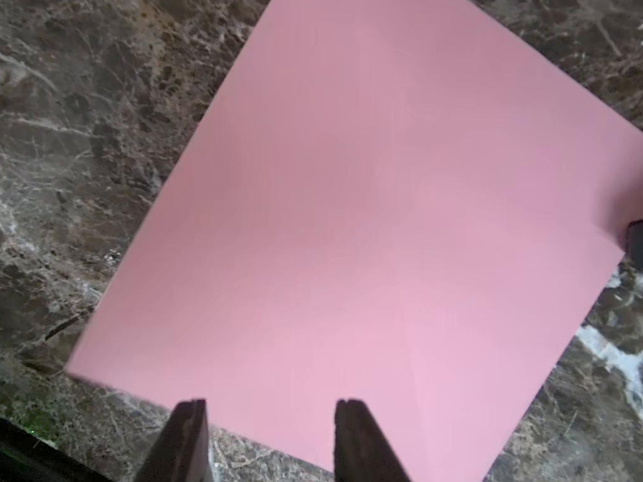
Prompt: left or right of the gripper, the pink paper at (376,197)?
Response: Right.

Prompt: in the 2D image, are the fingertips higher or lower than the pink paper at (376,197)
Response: Lower.

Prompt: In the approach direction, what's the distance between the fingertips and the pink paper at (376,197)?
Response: Approximately 4.0in.

